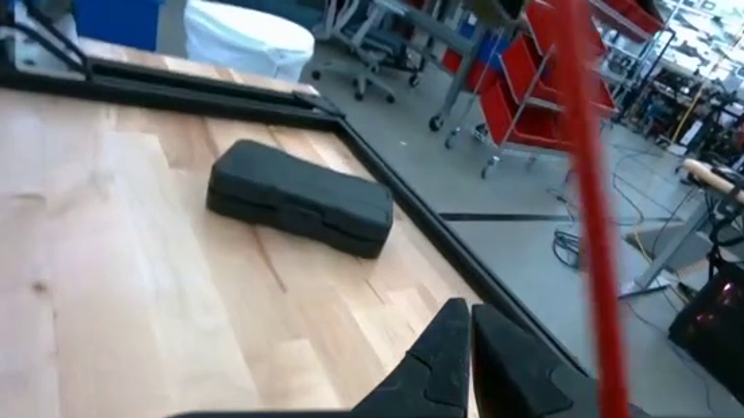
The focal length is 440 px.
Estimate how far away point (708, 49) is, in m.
4.419
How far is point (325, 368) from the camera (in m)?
0.287
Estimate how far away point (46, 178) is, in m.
0.325
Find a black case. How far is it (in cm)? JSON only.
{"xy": [272, 189], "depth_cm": 36.5}
